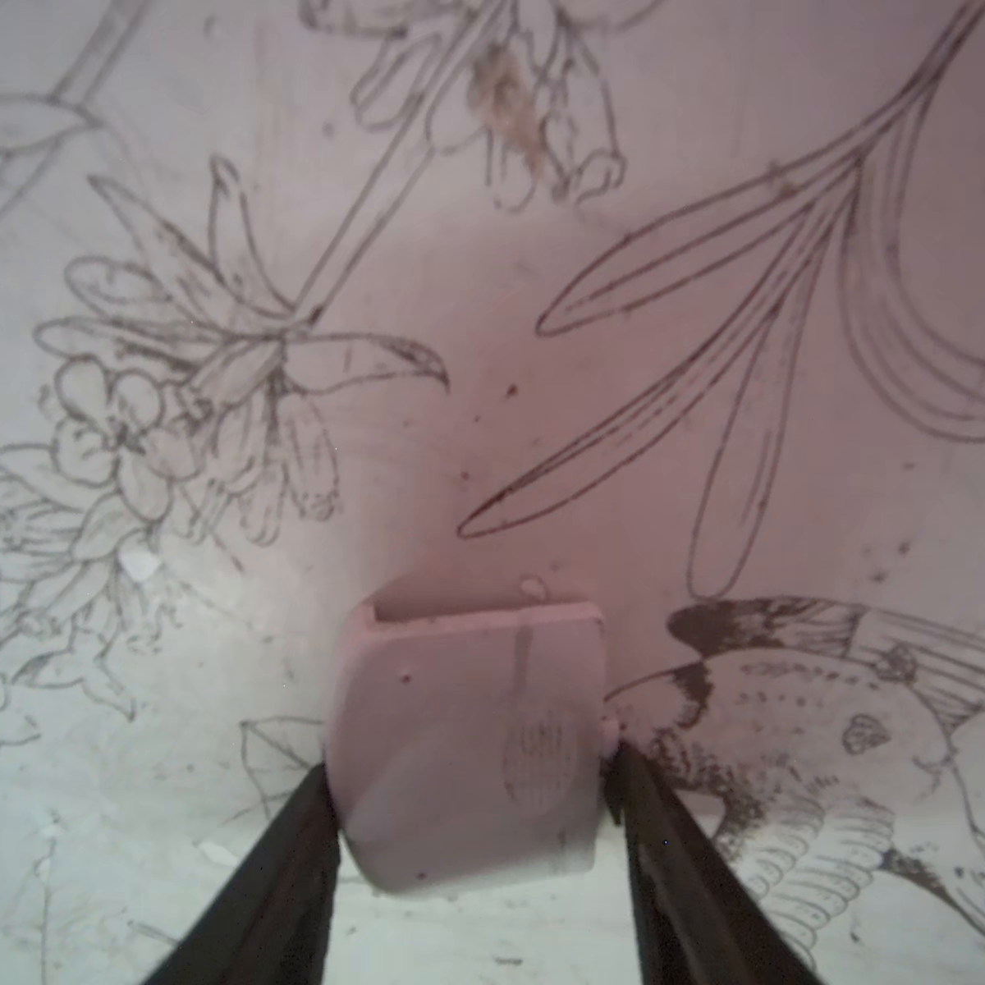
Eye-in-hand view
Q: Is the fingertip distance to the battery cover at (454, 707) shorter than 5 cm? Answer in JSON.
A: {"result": true}
